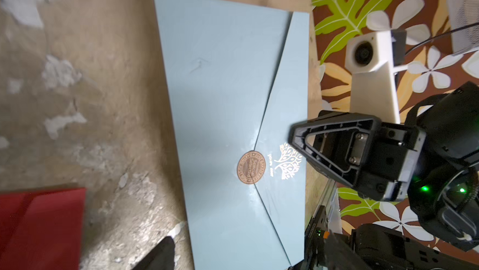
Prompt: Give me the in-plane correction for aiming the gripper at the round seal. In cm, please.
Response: left by 0.2 centimeters; up by 0.4 centimeters

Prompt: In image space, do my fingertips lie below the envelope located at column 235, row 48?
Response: yes

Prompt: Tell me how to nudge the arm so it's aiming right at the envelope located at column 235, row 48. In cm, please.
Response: left by 1.2 centimeters; up by 8.5 centimeters

